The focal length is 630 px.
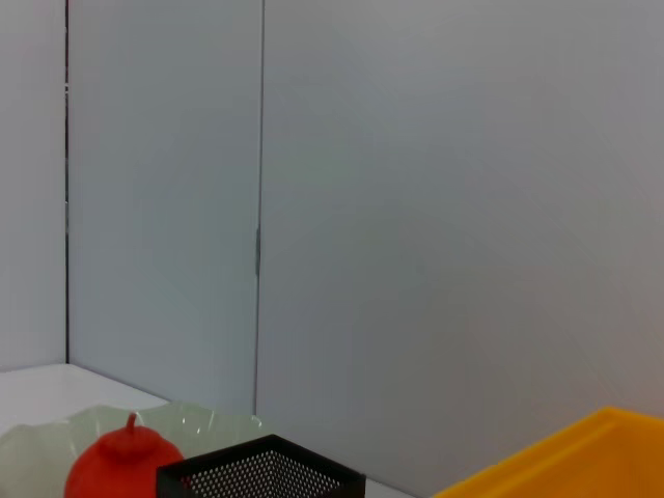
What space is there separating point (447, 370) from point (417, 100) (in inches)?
8.46

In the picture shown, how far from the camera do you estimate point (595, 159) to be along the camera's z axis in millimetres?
414

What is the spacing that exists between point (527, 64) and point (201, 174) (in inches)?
14.65

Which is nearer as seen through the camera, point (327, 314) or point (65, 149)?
point (327, 314)

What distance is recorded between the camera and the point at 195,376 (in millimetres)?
707

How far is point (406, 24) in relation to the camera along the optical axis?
19.75 inches

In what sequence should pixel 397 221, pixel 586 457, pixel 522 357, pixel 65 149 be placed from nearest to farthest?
1. pixel 586 457
2. pixel 522 357
3. pixel 397 221
4. pixel 65 149

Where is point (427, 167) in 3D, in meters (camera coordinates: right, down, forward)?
(0.070, -0.066, 0.495)

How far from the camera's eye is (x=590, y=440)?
339mm

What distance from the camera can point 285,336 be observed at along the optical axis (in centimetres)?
60.9

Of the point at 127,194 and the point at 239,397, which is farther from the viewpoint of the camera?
the point at 127,194

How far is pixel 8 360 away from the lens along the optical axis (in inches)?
33.23

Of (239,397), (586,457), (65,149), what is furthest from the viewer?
(65,149)

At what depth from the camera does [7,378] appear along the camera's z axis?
0.811 meters

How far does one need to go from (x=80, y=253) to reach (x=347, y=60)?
0.512 m

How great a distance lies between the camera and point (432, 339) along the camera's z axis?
1.645 feet

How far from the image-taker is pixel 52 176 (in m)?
0.860

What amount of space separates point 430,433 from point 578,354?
141mm

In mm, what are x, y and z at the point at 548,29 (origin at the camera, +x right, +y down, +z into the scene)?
(141, -150, 429)

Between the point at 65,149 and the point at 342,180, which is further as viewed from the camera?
the point at 65,149

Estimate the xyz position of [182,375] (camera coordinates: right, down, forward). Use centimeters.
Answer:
(-18.0, 14.3, 72.3)

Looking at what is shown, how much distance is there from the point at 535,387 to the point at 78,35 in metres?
0.728

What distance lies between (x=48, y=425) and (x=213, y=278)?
228mm
